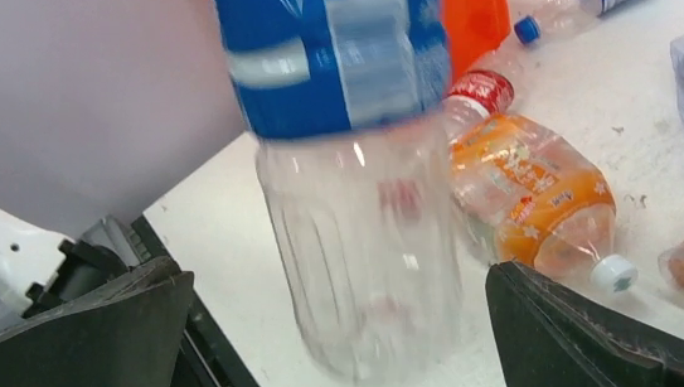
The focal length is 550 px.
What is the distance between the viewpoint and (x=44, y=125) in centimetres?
69.9

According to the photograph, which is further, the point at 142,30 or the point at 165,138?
the point at 165,138

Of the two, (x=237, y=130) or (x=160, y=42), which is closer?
(x=160, y=42)

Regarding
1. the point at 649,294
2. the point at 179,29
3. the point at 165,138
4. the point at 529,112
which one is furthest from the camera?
the point at 165,138

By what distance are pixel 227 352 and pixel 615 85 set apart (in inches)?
19.27

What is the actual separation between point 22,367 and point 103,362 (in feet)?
0.076

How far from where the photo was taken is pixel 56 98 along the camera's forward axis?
693 millimetres

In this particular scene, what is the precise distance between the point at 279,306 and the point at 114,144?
0.373m

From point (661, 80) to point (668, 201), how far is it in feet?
0.550

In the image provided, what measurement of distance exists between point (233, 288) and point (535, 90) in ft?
1.331

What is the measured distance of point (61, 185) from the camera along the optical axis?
2.427 feet

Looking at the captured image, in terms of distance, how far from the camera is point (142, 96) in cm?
75.4

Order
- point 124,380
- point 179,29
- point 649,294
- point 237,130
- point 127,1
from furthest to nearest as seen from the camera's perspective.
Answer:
1. point 237,130
2. point 179,29
3. point 127,1
4. point 649,294
5. point 124,380

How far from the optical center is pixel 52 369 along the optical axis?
81mm

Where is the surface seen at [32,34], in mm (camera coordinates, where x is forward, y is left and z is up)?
(651, 368, 188)

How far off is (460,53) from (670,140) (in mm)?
264

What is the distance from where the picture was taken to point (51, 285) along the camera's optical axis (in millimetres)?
464

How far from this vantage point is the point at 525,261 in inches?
16.70

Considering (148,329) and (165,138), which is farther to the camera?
(165,138)

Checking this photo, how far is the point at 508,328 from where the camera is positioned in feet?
0.435

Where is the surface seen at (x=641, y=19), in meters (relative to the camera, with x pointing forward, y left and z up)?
(0.636, -0.351, 0.204)

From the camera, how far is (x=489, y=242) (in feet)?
1.485

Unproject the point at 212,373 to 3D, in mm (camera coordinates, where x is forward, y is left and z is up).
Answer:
(526, 125, -174)
